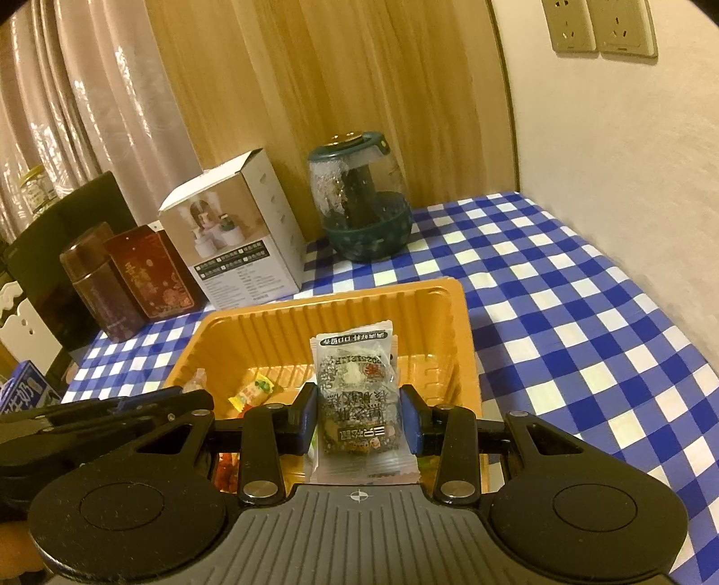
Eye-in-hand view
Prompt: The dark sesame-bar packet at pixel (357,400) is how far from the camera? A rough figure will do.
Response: The camera is 14 cm from the dark sesame-bar packet at pixel (357,400).

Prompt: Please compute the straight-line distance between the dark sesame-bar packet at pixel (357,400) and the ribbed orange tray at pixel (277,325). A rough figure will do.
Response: Looks like 21 cm.

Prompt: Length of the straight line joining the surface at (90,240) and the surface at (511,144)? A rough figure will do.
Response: My estimate is 72 cm.

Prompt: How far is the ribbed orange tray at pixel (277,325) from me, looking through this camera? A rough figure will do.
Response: Roughly 33 cm.

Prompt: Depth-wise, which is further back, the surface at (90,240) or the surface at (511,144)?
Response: Probably the surface at (511,144).

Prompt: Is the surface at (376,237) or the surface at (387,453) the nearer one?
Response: It looks like the surface at (387,453) is nearer.

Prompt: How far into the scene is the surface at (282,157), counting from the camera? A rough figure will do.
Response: About 47 cm.

